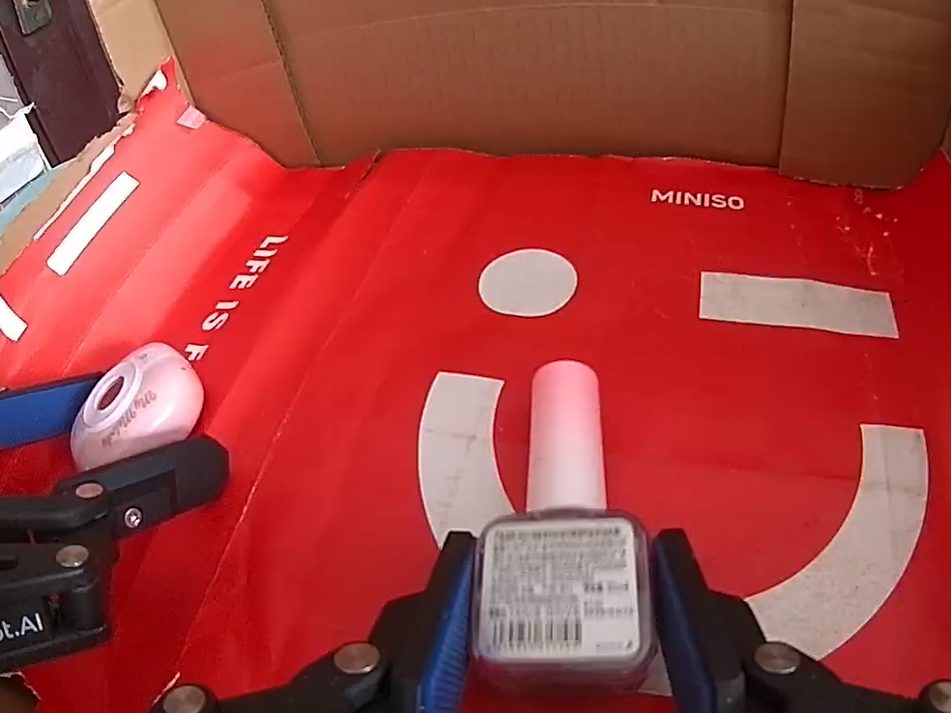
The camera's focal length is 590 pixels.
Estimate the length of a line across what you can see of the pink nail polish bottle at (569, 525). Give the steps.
Actual size ≈ 3.0 cm
Opposite edges: (488, 525), (640, 525)
Apparent size = 640 − 488 = 152 px
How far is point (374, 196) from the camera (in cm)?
22.3
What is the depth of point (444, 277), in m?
0.194
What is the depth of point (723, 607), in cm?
9.4
